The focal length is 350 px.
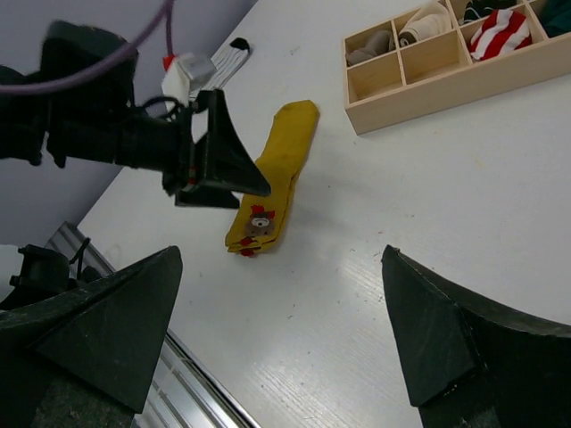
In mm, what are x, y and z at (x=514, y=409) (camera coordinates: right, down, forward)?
(40, 36, 63)

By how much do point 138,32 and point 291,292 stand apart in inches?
26.02

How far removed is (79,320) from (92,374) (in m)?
0.016

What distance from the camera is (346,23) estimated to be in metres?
0.644

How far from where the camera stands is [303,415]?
35.5 centimetres

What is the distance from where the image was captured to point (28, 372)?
0.065 metres

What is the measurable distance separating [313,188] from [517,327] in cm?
42.9

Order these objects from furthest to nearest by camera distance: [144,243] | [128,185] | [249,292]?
[128,185] → [144,243] → [249,292]

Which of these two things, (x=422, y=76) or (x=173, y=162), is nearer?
(x=173, y=162)

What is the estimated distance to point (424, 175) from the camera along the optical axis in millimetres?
422

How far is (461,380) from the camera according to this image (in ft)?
0.255

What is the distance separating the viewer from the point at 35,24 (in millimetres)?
620

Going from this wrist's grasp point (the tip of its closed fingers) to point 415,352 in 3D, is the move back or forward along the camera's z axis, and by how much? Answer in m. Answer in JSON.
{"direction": "back", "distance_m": 0.042}

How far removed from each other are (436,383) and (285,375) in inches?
12.79

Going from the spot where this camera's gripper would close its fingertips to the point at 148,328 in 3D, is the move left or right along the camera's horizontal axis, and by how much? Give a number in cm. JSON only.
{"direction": "left", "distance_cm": 4.3}

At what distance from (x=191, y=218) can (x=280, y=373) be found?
0.301 metres

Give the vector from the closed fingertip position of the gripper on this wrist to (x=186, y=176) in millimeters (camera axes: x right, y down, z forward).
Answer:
(-103, -55, 208)

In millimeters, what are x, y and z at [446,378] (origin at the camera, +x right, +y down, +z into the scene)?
(38, 41, 85)

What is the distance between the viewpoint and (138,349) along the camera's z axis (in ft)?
0.361

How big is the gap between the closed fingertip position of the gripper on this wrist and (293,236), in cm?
31.8

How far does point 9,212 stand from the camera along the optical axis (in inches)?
27.01

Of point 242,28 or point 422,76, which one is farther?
point 242,28

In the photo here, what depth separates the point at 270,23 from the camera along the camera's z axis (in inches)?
30.51

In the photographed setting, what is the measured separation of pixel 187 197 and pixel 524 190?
1.231 feet

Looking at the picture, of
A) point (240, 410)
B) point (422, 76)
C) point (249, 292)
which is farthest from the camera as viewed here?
point (422, 76)

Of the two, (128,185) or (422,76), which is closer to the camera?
(422,76)

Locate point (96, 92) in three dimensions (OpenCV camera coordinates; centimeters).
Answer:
(-16.5, -10.1, 29.3)
